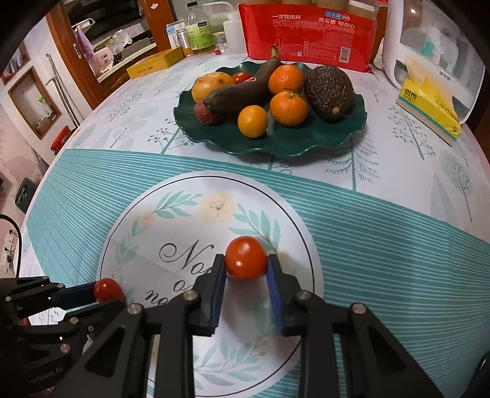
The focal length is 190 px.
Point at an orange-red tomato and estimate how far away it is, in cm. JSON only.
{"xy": [245, 259], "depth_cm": 11.1}
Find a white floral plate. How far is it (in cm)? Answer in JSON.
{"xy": [169, 235], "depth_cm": 14.9}
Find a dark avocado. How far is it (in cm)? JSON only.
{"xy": [329, 91], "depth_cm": 15.1}
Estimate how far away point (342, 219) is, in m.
0.14
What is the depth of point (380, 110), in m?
0.20
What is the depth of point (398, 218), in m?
0.13
